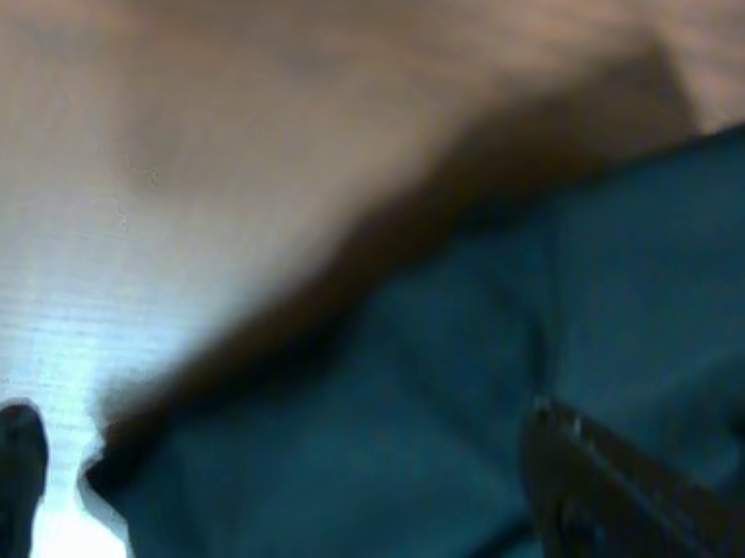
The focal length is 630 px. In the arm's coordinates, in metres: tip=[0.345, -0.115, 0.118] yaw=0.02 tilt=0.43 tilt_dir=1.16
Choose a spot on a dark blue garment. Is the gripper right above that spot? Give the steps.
Dark blue garment: at (598, 297)
Where the gripper would land: (213, 284)
Gap right in the image ≈ 0.107 m
Gap up in the image ≈ 0.004 m
Image right, in the arm's axes = (cos(yaw), sin(yaw)) = (cos(0.02), sin(0.02)) = (1.000, 0.020)
Image up, in the arm's axes = (-sin(yaw), cos(yaw)) = (-0.020, 1.000)
Move = gap right × image right + gap up × image up = 0.107 × (1.000, 0.020) + 0.004 × (-0.020, 1.000) = (0.107, 0.006) m
Target = tip + move = (0.345, -0.115) + (0.107, 0.006) = (0.452, -0.109) m
Length of the move = √(0.107² + 0.006²) = 0.107 m
Lined up (within 0.02 m)? 0.107 ≥ 0.02, so no
